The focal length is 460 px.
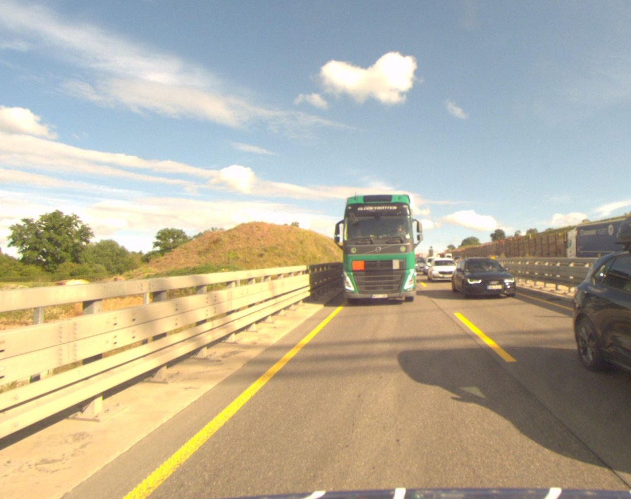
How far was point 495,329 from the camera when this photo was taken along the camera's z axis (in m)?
9.66

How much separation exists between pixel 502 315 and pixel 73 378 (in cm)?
1034

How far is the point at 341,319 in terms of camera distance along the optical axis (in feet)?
42.3

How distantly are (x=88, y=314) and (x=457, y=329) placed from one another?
748 cm

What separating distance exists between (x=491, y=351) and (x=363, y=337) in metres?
2.93

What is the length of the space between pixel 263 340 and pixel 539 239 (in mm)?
65143

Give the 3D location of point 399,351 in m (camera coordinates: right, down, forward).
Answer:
(1.62, 1.84, 8.17)

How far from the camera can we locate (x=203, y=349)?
7151mm

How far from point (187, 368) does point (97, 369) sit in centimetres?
269

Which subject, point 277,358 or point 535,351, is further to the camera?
point 277,358

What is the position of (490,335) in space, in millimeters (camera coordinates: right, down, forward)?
(3679, 1774, 8898)

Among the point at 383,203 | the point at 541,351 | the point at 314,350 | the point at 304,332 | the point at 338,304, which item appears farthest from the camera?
the point at 338,304

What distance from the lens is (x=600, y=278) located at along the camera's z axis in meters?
5.47

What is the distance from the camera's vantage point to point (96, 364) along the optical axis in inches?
187

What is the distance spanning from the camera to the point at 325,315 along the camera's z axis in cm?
1408

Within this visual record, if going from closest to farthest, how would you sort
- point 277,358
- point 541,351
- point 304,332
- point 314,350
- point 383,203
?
point 541,351, point 277,358, point 314,350, point 304,332, point 383,203

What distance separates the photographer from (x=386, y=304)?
16.3 metres

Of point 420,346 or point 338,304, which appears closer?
point 420,346

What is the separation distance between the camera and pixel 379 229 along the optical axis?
16.7 m

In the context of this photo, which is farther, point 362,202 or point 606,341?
point 362,202

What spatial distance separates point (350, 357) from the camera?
8.00 m

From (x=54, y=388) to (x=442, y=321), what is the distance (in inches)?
350

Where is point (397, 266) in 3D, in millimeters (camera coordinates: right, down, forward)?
(2842, 558, 14795)
